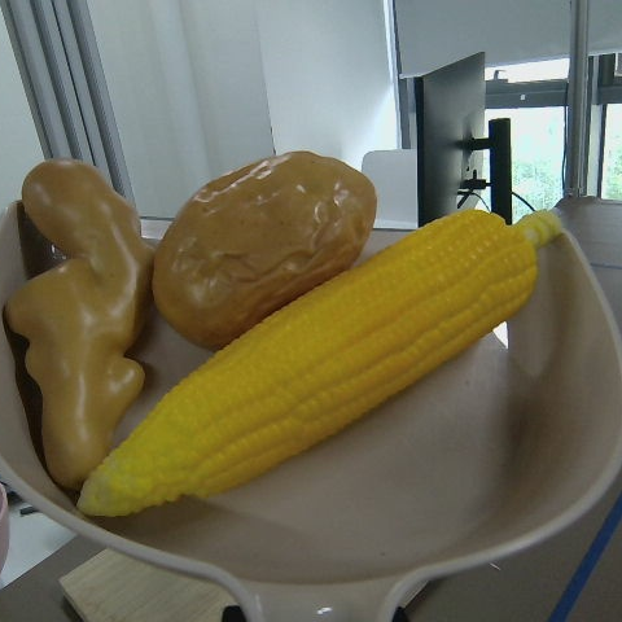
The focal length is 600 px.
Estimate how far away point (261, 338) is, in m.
0.173
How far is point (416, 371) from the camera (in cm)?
18.4
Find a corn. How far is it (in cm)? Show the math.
Position in the image: (355, 340)
Edge pixels: (283, 308), (354, 419)
Size in pixels = √((354 - 283)² + (419 - 308)²) = 132 px
Physical size ≈ 3.9 cm
Distance from the camera = focal length × physical size / size in pixels = 600 × 3.9 / 132 = 17.7 cm
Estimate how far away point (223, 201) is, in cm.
19.1
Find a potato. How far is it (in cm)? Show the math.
Position in the image: (280, 223)
Edge pixels: (155, 302), (361, 174)
Size in pixels = √((361 - 155)² + (302 - 174)²) = 243 px
Physical size ≈ 7.8 cm
Distance from the camera = focal length × physical size / size in pixels = 600 × 7.8 / 243 = 19.3 cm
